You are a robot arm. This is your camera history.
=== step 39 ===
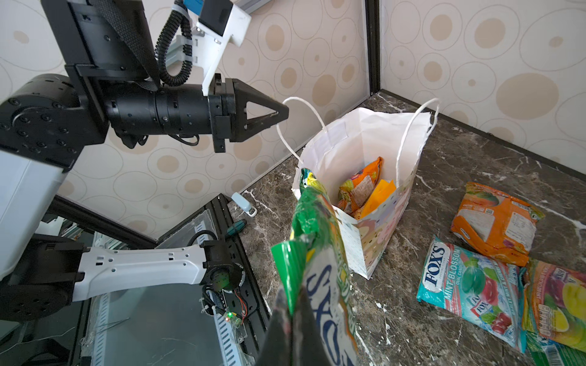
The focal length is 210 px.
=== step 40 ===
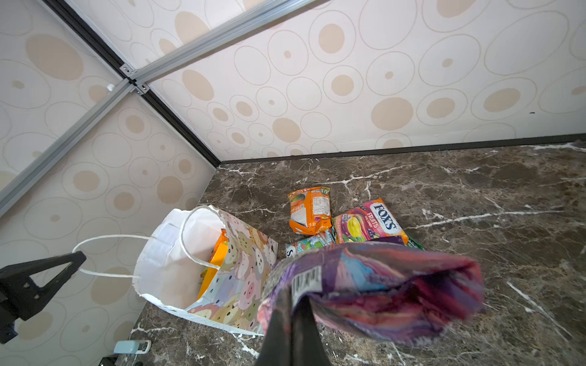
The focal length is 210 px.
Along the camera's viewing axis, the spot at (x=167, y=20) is 52.2 cm out.
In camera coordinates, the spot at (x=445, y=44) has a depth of 40.9 cm.
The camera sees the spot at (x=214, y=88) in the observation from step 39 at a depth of 23.5 cm.
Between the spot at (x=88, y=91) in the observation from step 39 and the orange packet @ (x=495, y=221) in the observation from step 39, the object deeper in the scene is the orange packet @ (x=495, y=221) in the observation from step 39.
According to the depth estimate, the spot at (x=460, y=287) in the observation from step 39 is 37.0 cm from the camera.
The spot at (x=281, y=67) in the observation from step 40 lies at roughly 54.5 cm from the camera.
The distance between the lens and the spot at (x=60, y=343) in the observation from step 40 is 55.6 cm.
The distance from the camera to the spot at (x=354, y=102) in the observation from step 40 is 57.0 cm.
